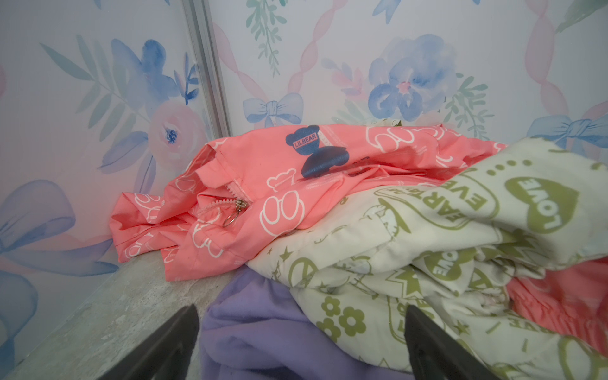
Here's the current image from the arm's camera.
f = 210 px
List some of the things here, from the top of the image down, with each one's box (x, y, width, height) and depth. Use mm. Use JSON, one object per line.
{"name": "pink jacket", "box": [110, 124, 395, 157], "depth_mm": 212}
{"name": "green patterned garment", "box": [248, 139, 360, 241], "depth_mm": 125}
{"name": "purple garment", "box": [200, 267, 214, 113], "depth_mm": 147}

